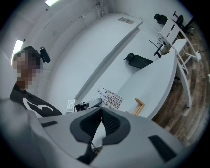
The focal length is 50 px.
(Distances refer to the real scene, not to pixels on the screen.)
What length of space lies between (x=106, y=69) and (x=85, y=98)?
2.937 feet

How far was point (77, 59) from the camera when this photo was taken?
1.12 m

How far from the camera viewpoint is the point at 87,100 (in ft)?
3.90

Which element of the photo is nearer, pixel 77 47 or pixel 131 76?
pixel 131 76

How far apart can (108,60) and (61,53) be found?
167.2 cm

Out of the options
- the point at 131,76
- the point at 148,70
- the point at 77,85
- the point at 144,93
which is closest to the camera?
the point at 144,93

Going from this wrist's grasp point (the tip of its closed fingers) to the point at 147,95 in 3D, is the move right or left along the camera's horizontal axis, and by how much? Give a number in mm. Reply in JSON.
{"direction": "right", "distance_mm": 283}

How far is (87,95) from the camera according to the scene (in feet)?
3.91

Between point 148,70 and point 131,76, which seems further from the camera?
point 131,76

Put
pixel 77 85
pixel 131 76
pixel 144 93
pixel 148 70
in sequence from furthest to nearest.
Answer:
1. pixel 77 85
2. pixel 131 76
3. pixel 148 70
4. pixel 144 93

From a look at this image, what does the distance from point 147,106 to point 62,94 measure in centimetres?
177.4

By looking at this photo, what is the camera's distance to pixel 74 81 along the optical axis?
3.704 feet

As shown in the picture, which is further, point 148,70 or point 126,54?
point 126,54

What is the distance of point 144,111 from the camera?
0.627 feet

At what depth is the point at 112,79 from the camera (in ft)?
3.63

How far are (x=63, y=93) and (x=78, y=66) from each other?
902mm

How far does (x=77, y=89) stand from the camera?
3.631 feet

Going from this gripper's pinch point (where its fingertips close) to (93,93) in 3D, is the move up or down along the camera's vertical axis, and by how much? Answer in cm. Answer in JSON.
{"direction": "down", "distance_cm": 17.3}

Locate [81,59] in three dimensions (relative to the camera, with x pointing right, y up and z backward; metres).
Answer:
(-0.557, 0.591, -1.104)

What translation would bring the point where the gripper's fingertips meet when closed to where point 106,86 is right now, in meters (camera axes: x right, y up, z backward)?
(0.063, -0.018, -1.015)

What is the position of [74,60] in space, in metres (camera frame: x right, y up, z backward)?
(-0.794, 0.620, -1.145)

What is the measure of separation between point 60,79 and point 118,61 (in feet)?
5.54

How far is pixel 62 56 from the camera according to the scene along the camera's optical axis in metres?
1.25

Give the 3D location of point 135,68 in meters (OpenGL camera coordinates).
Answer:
(0.717, 0.353, -1.012)

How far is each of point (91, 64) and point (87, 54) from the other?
285mm

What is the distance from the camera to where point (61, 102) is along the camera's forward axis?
121.5 cm

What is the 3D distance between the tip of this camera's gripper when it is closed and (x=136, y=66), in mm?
958
